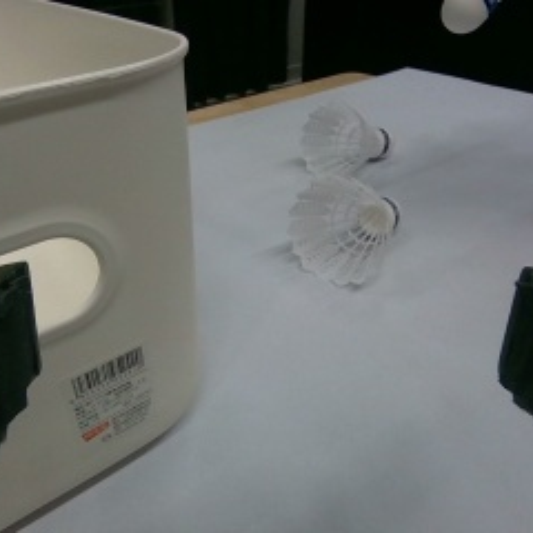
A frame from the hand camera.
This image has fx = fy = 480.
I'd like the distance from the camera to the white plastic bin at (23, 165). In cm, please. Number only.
10.8
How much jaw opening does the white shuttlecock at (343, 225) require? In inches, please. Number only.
2.3
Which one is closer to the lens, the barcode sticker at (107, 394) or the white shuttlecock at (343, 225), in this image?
barcode sticker
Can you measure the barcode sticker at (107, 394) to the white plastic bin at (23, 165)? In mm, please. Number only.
82
